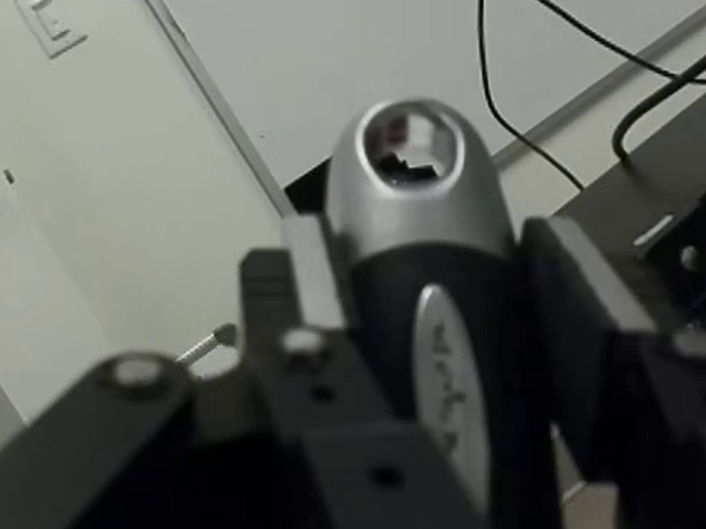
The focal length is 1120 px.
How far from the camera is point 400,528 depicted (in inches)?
3.72

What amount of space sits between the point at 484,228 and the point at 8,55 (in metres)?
1.536

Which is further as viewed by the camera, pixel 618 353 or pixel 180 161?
pixel 180 161

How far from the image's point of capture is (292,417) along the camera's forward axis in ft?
0.376

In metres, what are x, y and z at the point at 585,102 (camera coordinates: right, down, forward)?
(0.384, -0.274, 1.912)

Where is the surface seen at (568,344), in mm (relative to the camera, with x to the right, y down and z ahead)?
(29, 10, 157)

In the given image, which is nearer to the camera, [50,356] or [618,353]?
[618,353]

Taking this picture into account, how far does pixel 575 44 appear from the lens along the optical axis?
74.55 inches

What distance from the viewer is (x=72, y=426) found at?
0.109 m

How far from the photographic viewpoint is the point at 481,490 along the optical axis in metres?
0.140

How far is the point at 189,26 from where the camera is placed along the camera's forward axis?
1665mm

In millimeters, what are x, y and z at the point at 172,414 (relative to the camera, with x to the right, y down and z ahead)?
(-18, 15, 114)

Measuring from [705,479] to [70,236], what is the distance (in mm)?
1580

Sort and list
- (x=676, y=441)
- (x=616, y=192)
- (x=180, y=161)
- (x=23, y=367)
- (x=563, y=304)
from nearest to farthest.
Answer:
(x=676, y=441) → (x=563, y=304) → (x=616, y=192) → (x=23, y=367) → (x=180, y=161)

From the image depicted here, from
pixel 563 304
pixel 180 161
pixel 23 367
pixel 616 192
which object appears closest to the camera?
pixel 563 304

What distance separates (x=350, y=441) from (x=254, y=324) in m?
0.039

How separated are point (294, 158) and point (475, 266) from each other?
62.75 inches

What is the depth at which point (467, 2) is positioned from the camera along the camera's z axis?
1.818 meters

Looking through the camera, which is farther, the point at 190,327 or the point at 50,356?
the point at 190,327

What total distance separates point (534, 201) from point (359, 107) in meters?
0.344

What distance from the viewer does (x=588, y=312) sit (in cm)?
14.9

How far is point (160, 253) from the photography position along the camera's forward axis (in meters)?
1.672

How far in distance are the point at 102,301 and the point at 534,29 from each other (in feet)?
2.740
